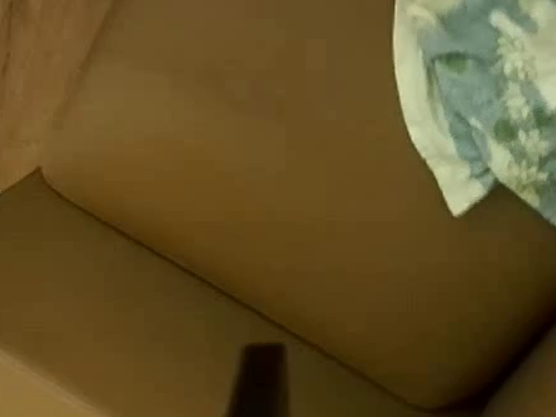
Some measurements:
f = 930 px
Calculate the distance from pixel 205,80 to pixel 284,271.
1) 86.7cm
2) 41.1cm
3) 183.3cm
4) 19.4cm
4
What's the z-distance of pixel 147,108 from the camera?
1) 87.4cm
2) 141.4cm
1
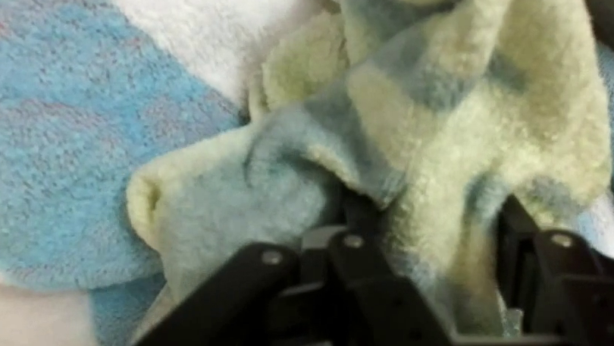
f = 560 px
Calculate the distance from pixel 380,134 to pixel 185,72.
1) 8.7cm
2) 14.4cm
3) 24.0cm
1
What's the z-distance of pixel 185,72 from the camera?
1) 32.0cm
2) 19.7cm
2
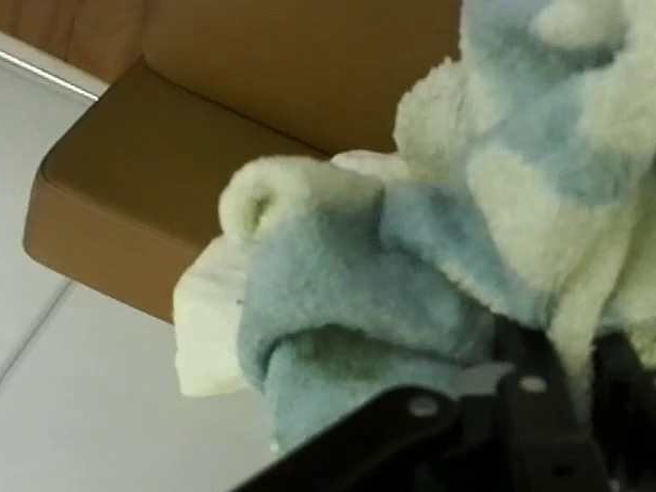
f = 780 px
Calculate the distance from the towel at 618,142 to pixel 111,46.
1) 131.0cm
2) 74.8cm
3) 229.7cm
4) 42.7cm
1
What's the z-distance of the towel at 618,142 from the camera?
1) 57.7cm
2) 123.8cm
3) 12.5cm
4) 26.9cm
3
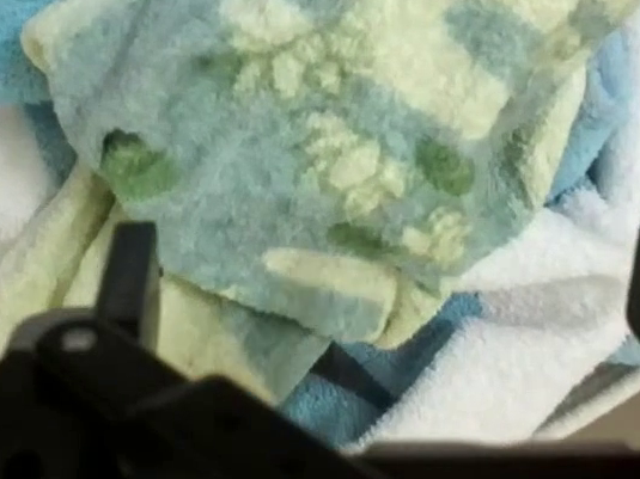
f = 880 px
Calculate the distance from pixel 638,78 to the crumpled green-and-yellow floral towel at 293,65.
1) 23.6cm
2) 33.4cm
3) 16.8cm
3
What's the z-distance of the crumpled green-and-yellow floral towel at 293,65 from the camera?
1) 43.0cm
2) 22.2cm
2
